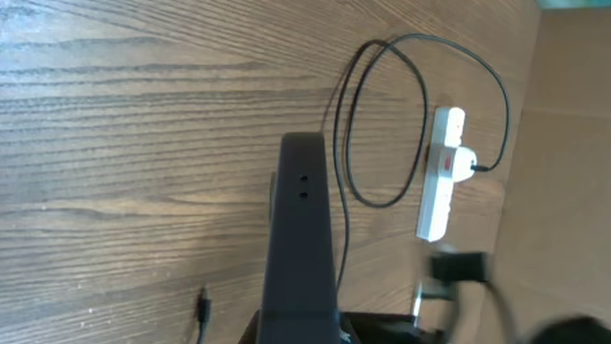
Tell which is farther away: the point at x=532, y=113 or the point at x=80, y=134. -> The point at x=532, y=113.
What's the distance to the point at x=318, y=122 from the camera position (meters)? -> 0.470 m.
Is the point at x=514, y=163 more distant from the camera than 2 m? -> No.
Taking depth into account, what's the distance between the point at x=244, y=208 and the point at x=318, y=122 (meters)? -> 0.126 m.
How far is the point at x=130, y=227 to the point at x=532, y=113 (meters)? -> 0.886 m.
